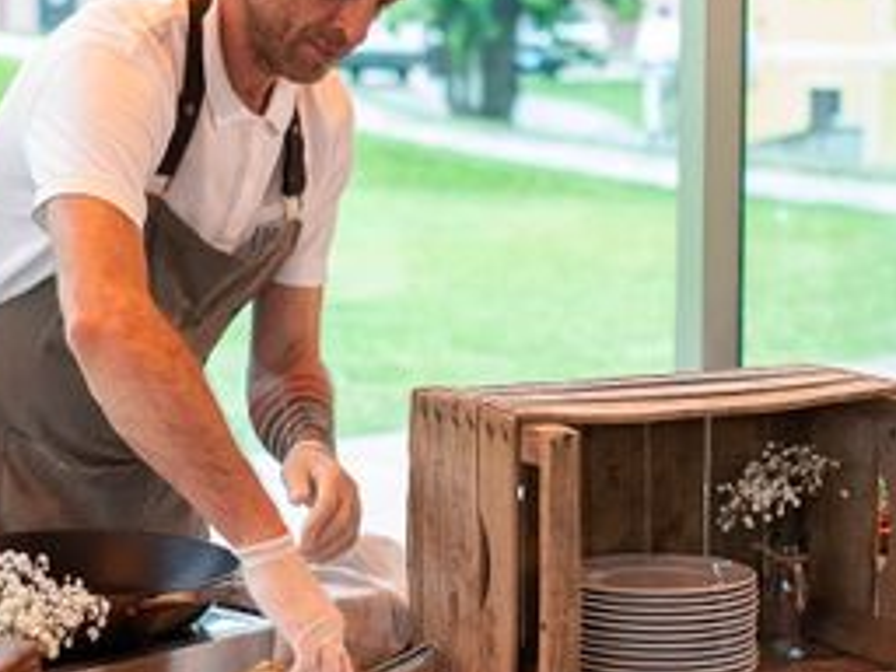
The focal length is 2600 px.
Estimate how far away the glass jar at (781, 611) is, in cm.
297.1
